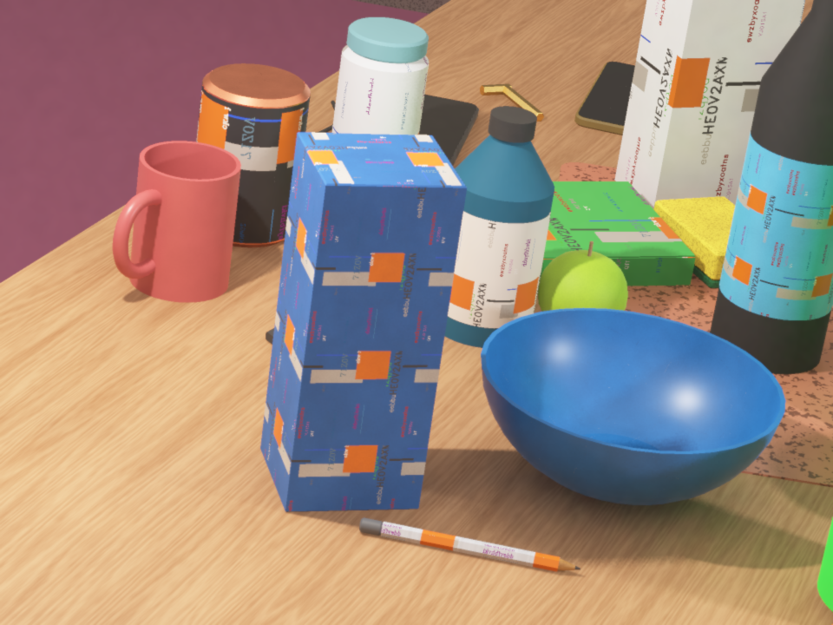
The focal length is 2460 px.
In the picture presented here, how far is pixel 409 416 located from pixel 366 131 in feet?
1.429

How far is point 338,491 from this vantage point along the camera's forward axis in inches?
54.64

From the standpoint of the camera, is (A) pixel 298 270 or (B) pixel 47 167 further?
(B) pixel 47 167

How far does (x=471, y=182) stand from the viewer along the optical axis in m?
1.568

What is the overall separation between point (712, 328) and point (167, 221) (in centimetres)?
37.1

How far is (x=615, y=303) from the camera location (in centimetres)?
161.2

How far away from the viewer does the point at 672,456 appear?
1.373m

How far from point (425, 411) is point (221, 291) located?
0.288 metres

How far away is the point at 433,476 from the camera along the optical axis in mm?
1444

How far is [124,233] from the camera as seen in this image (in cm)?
156.0

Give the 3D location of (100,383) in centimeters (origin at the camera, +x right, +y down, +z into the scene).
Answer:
(-19.2, 4.3, 149.4)

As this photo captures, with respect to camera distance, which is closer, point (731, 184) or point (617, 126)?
point (731, 184)

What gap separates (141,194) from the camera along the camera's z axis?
61.67 inches

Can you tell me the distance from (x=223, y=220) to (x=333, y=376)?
27.3 centimetres

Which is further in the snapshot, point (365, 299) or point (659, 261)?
point (659, 261)

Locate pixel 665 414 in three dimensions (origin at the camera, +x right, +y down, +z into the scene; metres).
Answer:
(0.154, 0.063, 1.519)

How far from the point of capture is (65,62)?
3722 millimetres
